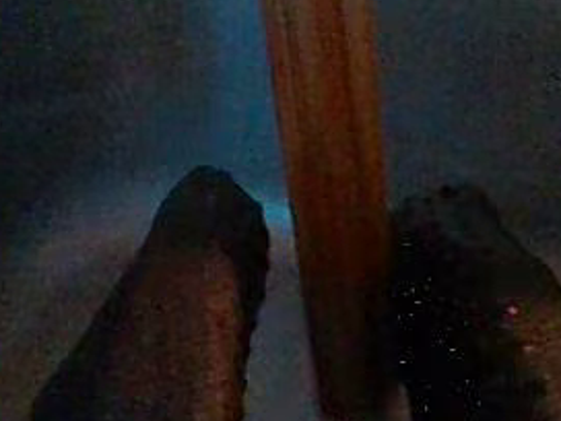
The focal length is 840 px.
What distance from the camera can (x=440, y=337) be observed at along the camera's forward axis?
0.079 metres

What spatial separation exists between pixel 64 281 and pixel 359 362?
0.989ft

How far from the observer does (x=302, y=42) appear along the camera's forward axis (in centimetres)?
7.7

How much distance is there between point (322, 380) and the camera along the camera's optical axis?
3.92 inches

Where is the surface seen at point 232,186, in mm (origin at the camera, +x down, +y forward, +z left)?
(-3, 98, 6)

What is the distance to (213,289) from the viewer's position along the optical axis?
0.251ft

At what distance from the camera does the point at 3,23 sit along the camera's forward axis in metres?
0.325

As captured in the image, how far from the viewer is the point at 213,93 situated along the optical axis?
38.0 centimetres

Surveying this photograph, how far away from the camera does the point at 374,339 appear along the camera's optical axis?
9.4 cm

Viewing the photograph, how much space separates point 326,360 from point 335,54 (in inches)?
1.47

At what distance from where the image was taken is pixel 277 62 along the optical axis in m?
0.080

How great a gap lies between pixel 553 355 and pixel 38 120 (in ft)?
1.036

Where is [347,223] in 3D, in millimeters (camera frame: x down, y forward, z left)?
(1, 86, -7)

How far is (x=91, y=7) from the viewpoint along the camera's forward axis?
1.144 ft

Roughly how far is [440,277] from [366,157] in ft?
0.045

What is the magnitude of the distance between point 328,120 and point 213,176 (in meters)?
0.023

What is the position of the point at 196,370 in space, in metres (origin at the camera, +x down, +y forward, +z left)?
(0.012, 0.066, 0.007)

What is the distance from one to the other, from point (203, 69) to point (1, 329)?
142 mm
